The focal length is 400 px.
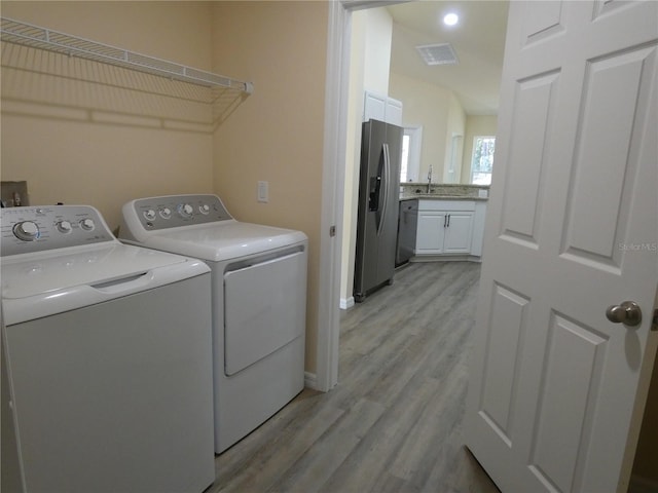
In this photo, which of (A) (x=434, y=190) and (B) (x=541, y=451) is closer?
(B) (x=541, y=451)

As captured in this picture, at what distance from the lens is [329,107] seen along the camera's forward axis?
2023mm

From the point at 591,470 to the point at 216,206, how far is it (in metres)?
2.04

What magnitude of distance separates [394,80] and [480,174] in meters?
4.28

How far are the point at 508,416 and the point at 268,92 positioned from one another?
75.3 inches

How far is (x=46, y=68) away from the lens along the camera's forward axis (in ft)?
5.52

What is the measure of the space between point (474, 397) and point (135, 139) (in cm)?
205

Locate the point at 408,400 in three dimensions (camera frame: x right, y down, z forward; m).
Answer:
(0.44, 0.85, 2.24)

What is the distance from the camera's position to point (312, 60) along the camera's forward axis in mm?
2039

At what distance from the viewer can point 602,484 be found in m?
1.15

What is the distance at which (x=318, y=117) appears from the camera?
81.4 inches

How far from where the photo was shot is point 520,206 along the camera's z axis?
57.7 inches

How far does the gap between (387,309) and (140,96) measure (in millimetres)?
2538

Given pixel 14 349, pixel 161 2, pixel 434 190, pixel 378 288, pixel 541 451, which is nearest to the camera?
pixel 14 349

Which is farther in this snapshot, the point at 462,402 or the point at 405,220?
the point at 405,220

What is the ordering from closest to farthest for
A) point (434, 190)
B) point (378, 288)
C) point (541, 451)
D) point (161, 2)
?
point (541, 451), point (161, 2), point (378, 288), point (434, 190)

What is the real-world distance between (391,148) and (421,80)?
4.15 metres

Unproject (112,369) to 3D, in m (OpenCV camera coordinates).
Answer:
(-0.64, 0.36, 1.20)

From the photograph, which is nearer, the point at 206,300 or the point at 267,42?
the point at 206,300

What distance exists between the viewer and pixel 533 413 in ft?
4.66

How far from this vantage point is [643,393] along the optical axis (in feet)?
3.45

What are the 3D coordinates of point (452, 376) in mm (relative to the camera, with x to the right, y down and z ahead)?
(769, 807, 2508)

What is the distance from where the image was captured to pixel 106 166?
1.95 meters
